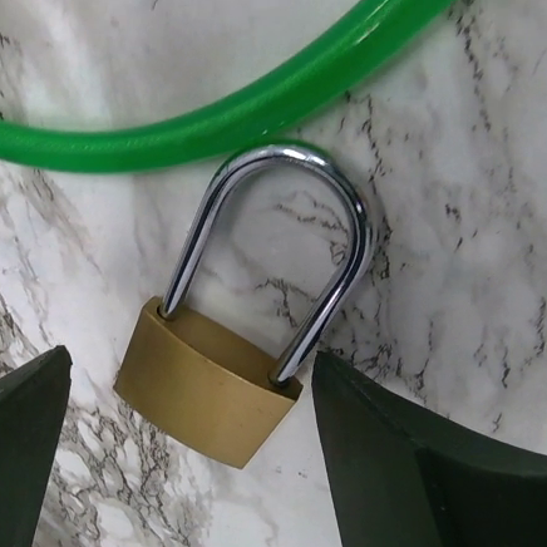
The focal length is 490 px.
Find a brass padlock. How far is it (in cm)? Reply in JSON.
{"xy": [193, 378], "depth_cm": 15.8}
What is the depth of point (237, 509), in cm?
21.8
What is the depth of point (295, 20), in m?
0.107
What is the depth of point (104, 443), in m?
0.232
